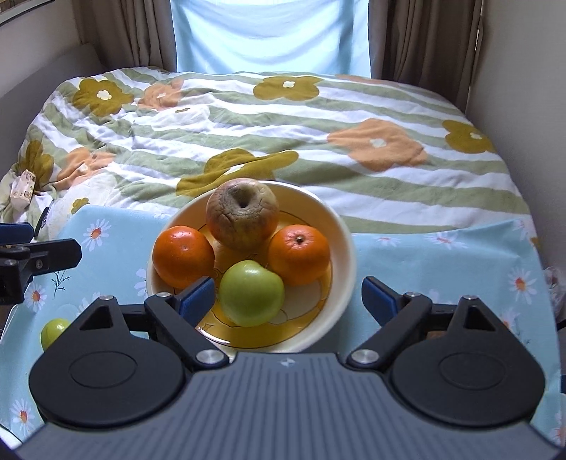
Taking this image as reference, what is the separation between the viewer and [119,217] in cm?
32.0

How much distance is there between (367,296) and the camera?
123mm

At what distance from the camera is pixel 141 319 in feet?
0.255

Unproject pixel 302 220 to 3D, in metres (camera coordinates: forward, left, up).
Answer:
(0.288, -0.017, -0.004)

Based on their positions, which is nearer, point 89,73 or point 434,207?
point 434,207

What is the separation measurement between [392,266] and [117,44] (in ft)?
5.593

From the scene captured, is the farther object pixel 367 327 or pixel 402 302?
pixel 367 327

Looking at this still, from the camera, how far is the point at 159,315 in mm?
74

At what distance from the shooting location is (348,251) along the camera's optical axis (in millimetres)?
234

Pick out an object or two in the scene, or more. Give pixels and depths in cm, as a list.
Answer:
- bowl (345, 230): 24.9 cm
- green apple (251, 293): 19.6 cm
- wrinkled apple (241, 218): 23.0 cm

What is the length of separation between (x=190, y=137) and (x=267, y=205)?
65.7 centimetres

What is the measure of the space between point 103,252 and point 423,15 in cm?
144.1

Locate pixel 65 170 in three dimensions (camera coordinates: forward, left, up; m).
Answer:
(0.689, 0.796, 0.170)

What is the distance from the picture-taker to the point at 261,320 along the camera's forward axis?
0.657 ft

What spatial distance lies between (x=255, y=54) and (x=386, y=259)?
1406 mm

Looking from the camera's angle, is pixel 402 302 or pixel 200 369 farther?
pixel 402 302

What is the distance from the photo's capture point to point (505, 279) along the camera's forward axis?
9.09 inches

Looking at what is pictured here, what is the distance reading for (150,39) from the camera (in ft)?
3.594
